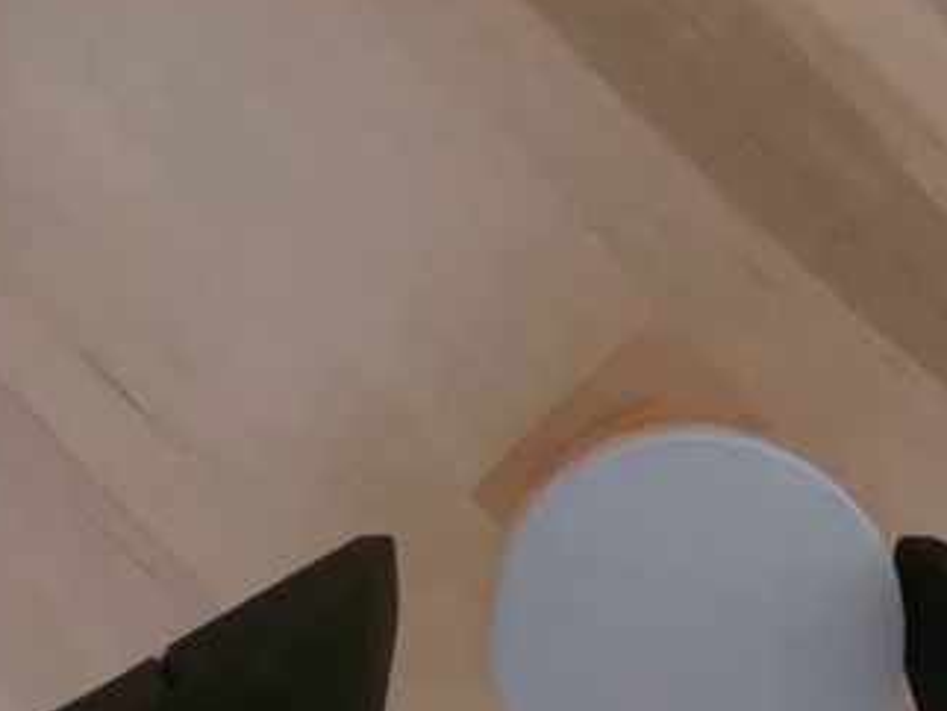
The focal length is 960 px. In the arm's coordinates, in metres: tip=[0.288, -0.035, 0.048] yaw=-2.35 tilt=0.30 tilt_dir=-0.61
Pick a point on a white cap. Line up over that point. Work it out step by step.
White cap: pixel (698, 630)
Going straight down, the gripper lands at: (660, 567)
Offset right in the image ~ 0.004 m
Offset up in the image ~ -0.005 m
Image right, in the arm's axes = (cos(yaw), sin(yaw)) = (cos(-2.35), sin(-2.35)) = (-0.703, -0.711)
Image up, in the arm's axes = (-sin(yaw), cos(yaw)) = (0.711, -0.703)
Move = offset right * image right + offset up * image up = 0.004 * (-0.703, -0.711) + (-0.005) * (0.711, -0.703) = (-0.006, 0.001) m
New position = tip + move = (0.288, -0.035) + (-0.006, 0.001) = (0.282, -0.034) m
Distance to move = sqrt((-0.006)**2 + 0.001**2) = 0.006 m
Already lined up (within 0.02 m)? 0.006 < 0.02, so yes
